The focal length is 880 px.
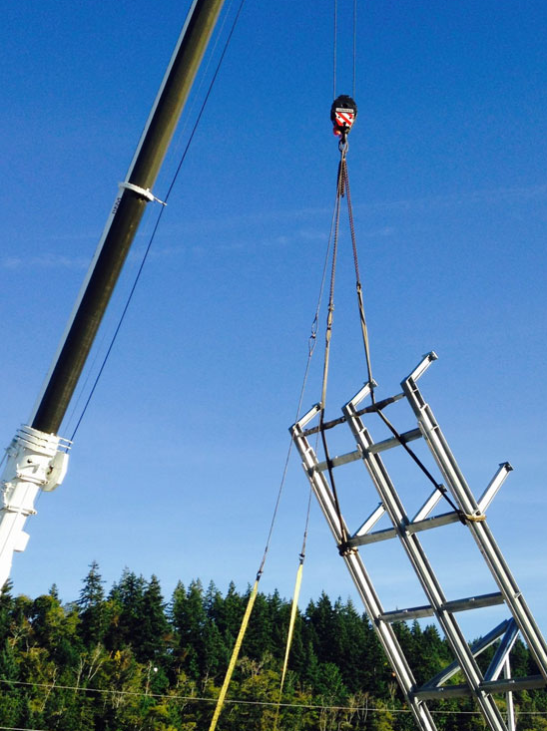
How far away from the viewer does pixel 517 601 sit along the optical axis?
13.0 meters

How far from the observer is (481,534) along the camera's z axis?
520 inches

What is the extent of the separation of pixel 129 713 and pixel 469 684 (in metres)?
66.0

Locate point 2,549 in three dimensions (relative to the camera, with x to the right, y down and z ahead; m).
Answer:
(-4.49, 3.06, 14.51)

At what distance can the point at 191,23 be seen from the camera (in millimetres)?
15406

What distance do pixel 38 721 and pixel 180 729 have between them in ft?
43.3

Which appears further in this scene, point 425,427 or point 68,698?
point 68,698

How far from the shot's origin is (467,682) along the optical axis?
13.9 metres

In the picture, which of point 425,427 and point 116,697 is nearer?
point 425,427

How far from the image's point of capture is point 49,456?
1465 cm

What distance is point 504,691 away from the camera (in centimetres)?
1381

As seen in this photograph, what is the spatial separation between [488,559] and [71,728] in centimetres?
6487

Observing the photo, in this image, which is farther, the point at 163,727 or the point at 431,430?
the point at 163,727

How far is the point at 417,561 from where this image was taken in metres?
14.0

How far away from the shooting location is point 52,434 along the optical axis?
14.8 meters

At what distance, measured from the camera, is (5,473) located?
1464cm

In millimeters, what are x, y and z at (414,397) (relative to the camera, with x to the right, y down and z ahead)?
(2179, 500, 13565)

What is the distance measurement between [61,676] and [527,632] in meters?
70.3

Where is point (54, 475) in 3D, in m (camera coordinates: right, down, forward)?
(-3.69, 1.86, 14.81)

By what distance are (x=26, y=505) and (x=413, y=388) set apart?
6628 mm

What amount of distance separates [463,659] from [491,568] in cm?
168
